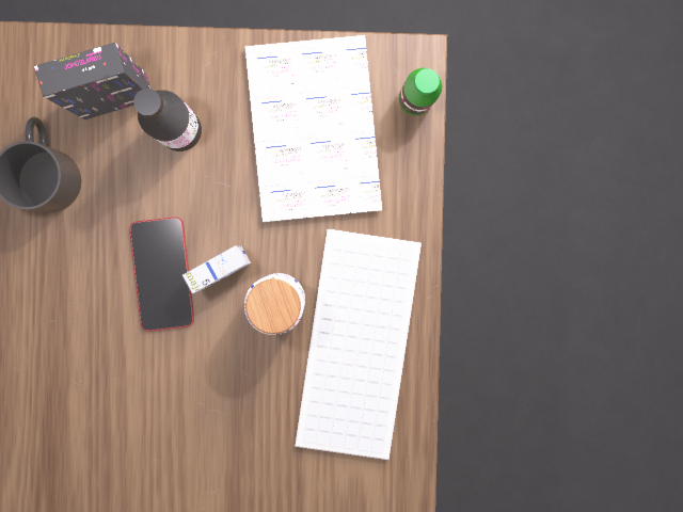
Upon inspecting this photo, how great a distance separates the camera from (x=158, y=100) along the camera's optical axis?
3.264 ft

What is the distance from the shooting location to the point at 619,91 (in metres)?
2.161

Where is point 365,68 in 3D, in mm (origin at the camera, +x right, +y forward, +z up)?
(33, 1214, 255)

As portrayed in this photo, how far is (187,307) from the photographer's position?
1.219 meters

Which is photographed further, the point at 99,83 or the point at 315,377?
the point at 315,377

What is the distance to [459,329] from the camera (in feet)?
7.075

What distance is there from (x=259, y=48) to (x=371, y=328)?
409 mm

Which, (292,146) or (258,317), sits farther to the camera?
(292,146)

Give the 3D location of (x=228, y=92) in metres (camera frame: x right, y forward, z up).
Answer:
(-0.155, 1.227, 0.225)

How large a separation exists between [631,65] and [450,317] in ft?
2.462

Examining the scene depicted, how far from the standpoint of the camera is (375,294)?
47.90 inches

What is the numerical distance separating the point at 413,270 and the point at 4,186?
0.550 metres

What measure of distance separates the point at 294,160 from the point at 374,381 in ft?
1.050

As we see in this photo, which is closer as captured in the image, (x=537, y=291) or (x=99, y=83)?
(x=99, y=83)

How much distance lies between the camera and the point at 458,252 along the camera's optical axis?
2155 mm

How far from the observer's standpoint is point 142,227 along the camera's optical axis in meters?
1.217

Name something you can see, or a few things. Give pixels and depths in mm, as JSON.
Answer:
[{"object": "book", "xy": [313, 128], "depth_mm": 1213}, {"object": "jar", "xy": [274, 304], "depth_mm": 1081}, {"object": "box", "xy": [92, 81], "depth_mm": 1037}, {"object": "keyboard", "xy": [358, 345], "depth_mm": 1220}]

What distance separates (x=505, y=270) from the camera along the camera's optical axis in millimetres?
2158
